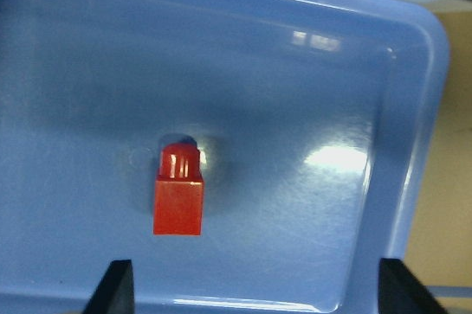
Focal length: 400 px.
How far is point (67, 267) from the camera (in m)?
0.285
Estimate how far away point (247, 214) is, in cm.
29.8
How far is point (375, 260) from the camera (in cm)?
29.8
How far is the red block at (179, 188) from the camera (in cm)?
26.1
